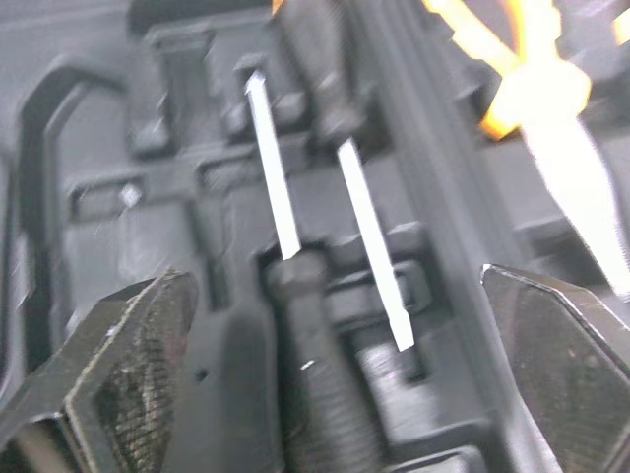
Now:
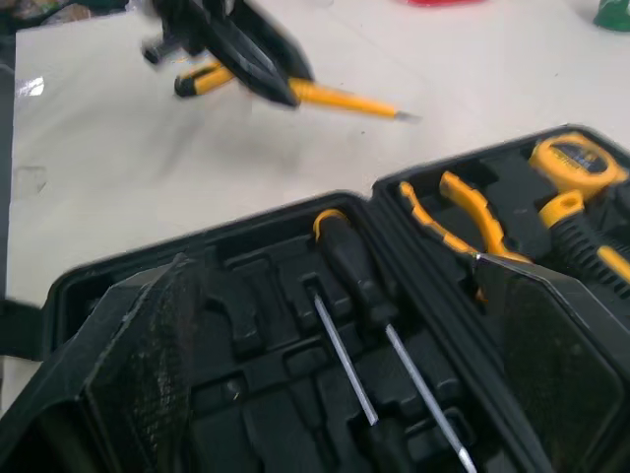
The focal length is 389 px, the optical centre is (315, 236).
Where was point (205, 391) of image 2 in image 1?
[92, 193]
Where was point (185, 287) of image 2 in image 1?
on the gripper
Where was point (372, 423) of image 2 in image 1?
[287, 256]
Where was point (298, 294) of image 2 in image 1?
[230, 82]
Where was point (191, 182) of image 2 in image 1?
out of view
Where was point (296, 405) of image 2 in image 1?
[195, 224]
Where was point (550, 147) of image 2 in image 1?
out of view
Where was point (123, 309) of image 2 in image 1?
on the gripper
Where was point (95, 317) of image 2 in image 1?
on the gripper
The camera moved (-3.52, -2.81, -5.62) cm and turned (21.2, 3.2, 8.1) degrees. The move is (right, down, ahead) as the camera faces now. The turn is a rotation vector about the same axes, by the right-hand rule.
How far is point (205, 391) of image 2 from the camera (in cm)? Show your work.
In image 1: (92, 193)
Lens distortion: small
With the camera's turn undone = (92, 193) rotated by (-21.2, -3.2, -8.1) degrees = (58, 377)
Parallax in x = 58 - 205 = -147 px
Pixels from centre = 58 - 315 = -257 px
Depth = (focal length * move right - pixels from centre * move ahead) / parallax = (389 * (-3.52) - (-257) * (-5.62)) / (-147) = (-1369.28 - 1444.34) / (-147) = -2813.62 / (-147) = 19.1 cm
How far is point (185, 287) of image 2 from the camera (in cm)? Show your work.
In image 1: it moves with the camera, so can't triangulate
Depth ≈ 8.4 cm
